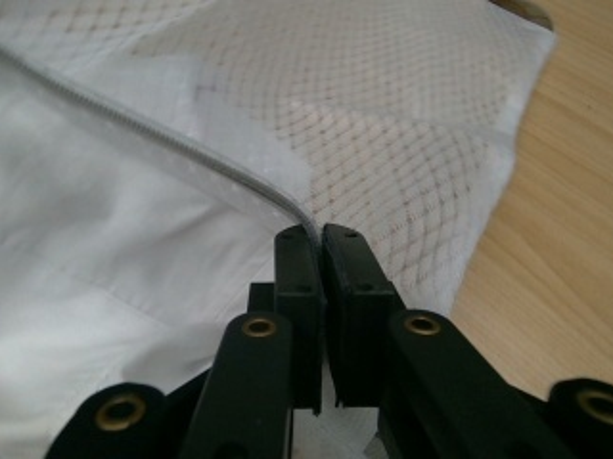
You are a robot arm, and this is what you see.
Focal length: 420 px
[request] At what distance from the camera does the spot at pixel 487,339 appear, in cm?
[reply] 18.1 cm
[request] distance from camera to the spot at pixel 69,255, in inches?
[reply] 6.9 in
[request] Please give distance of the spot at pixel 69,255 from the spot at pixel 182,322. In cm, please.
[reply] 5.9 cm
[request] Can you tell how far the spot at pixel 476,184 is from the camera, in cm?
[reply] 21.2 cm
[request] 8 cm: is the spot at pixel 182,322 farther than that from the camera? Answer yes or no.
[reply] yes
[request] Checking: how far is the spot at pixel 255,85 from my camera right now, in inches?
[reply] 9.1 in
